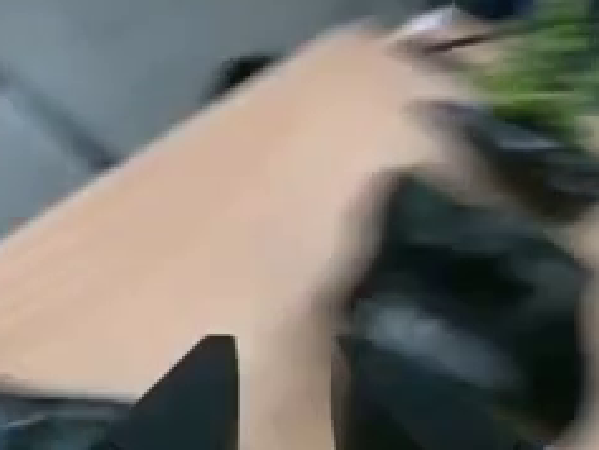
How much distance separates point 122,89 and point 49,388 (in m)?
1.758

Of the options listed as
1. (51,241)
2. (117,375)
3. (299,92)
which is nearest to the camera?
(117,375)

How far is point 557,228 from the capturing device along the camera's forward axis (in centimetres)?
37.7

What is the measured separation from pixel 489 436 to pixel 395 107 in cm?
33.1

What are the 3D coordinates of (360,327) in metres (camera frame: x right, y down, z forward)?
(0.018, 0.031, 0.251)

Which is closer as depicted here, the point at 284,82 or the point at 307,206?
the point at 307,206

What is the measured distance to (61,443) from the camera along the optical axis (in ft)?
0.675

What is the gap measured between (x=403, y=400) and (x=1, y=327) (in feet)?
0.621

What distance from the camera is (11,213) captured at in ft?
5.066

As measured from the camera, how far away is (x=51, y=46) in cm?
194.5

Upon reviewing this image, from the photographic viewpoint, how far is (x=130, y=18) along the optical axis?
2.131 meters

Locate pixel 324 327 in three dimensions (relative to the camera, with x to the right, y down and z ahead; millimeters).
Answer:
(8, 36, 289)

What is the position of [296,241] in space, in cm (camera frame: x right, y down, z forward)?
(-0.2, 0.6, 31.4)

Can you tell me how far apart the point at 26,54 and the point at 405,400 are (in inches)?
77.42

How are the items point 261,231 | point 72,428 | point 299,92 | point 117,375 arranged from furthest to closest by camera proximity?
point 299,92, point 261,231, point 117,375, point 72,428

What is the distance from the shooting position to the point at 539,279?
0.283 metres

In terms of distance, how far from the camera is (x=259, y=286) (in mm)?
292

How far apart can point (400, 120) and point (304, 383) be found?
16.5cm

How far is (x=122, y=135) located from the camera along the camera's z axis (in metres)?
1.812

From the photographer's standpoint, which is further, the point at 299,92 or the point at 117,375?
the point at 299,92

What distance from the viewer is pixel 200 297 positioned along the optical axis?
11.05 inches

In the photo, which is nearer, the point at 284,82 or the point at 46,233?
the point at 46,233

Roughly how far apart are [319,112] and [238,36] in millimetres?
1926
